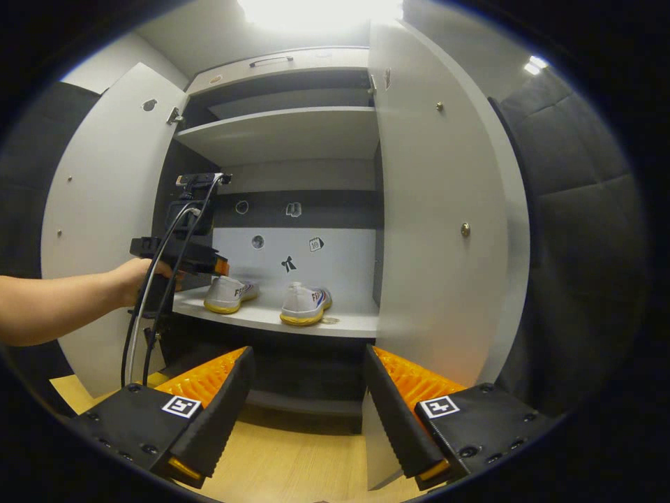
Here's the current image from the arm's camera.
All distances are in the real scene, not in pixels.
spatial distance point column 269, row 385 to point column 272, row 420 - 12.2 centimeters
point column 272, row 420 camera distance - 35.2 centimeters
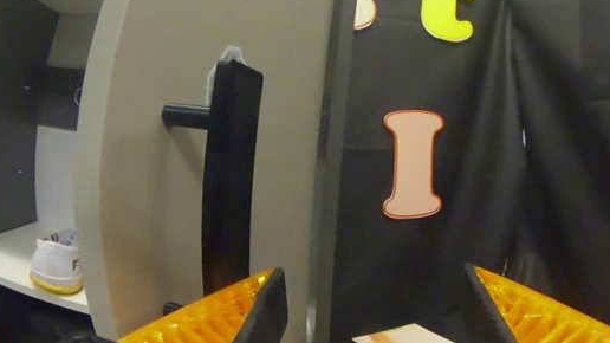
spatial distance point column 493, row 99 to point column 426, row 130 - 23.0 centimeters
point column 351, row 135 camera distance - 91.7 centimeters
